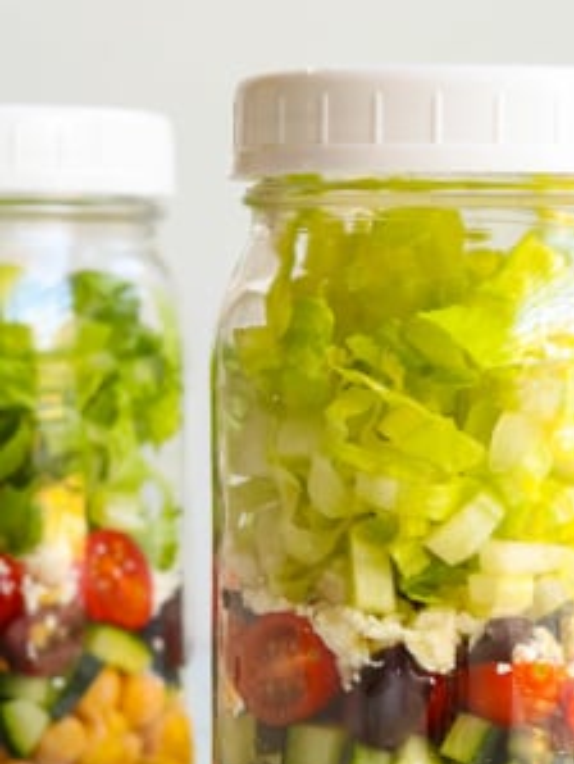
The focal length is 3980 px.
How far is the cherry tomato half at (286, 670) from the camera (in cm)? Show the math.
Endpoints: (286, 612), (286, 726)
Actual size ≈ 2.1 cm
Size in the image = 726 - 612 = 114 px
Depth = focal length · actual size / size in the image = 3980 · 2.1 / 114 = 73.3 cm
